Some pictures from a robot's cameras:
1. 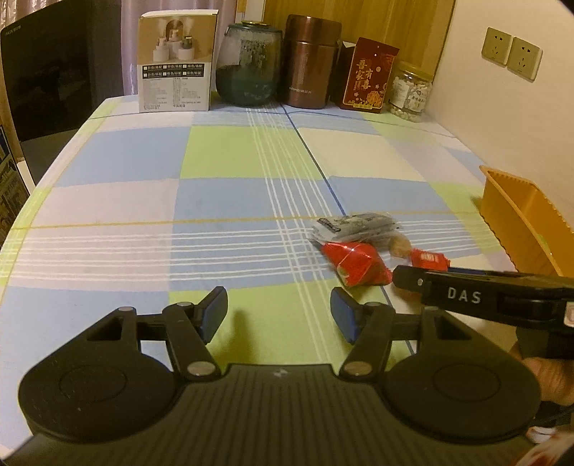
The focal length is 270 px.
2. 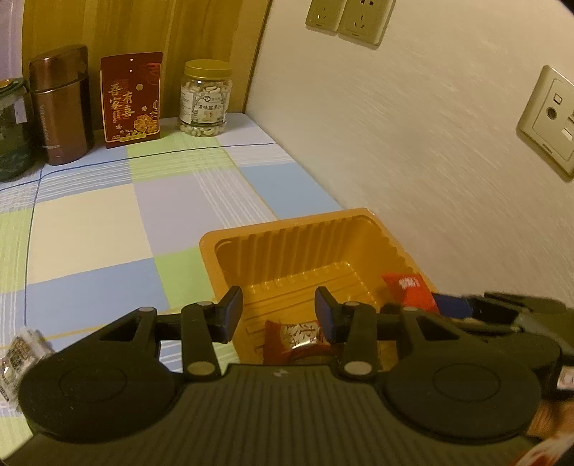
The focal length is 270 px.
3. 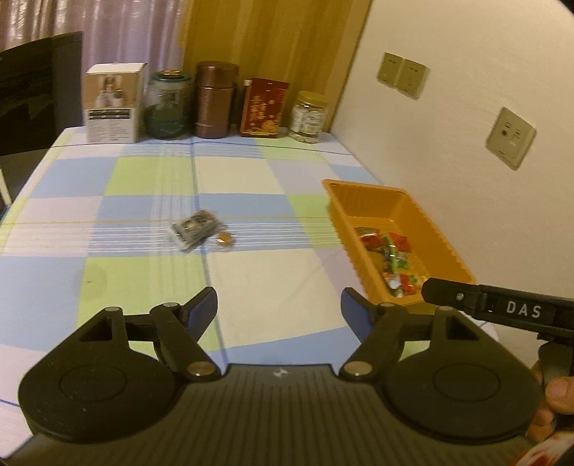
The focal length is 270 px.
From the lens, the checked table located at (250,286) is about 35 centimetres away.
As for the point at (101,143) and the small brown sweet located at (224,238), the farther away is the point at (101,143).
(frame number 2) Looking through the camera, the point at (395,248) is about 28 centimetres away.
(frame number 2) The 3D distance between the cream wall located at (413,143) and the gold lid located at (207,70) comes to 36 centimetres.
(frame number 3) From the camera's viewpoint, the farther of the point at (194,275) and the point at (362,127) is the point at (362,127).
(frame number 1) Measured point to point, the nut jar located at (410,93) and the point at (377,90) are 9 centimetres apart.
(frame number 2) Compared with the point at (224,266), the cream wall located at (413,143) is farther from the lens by 5 centimetres.
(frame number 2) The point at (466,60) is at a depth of 20 centimetres.
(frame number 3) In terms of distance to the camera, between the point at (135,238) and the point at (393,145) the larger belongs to the point at (393,145).
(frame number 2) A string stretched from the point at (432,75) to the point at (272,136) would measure 36 centimetres.
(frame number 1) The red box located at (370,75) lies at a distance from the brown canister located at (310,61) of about 14 centimetres.
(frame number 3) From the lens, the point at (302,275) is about 38 centimetres away.
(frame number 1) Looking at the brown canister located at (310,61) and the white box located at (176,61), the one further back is the brown canister.
